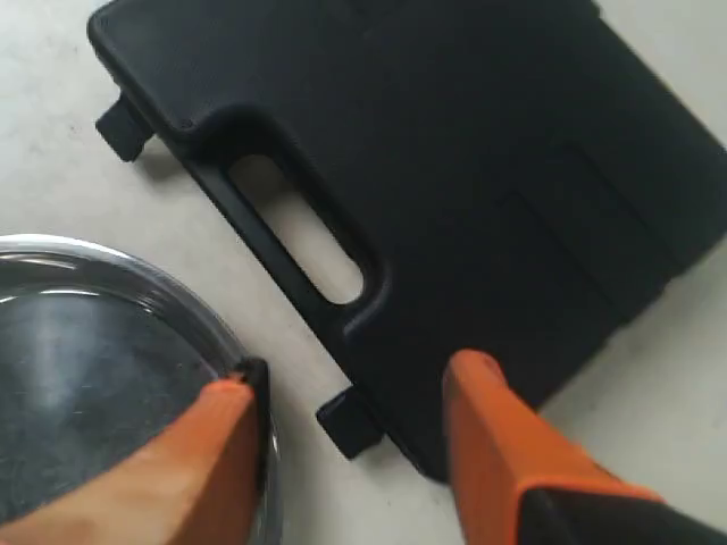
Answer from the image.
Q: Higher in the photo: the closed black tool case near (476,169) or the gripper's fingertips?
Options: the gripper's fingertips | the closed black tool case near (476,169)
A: the closed black tool case near (476,169)
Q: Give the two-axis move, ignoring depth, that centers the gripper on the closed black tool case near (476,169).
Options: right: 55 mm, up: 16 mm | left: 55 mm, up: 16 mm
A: right: 55 mm, up: 16 mm
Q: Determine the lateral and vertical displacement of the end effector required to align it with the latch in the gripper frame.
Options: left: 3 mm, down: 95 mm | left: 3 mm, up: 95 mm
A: left: 3 mm, down: 95 mm
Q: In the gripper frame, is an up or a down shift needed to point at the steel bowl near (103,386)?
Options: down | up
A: down
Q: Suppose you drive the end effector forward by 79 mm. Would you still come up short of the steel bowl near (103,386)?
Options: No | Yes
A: Yes
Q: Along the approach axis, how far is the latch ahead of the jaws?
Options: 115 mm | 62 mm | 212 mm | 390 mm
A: 115 mm
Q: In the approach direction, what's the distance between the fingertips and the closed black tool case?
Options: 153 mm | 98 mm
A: 153 mm
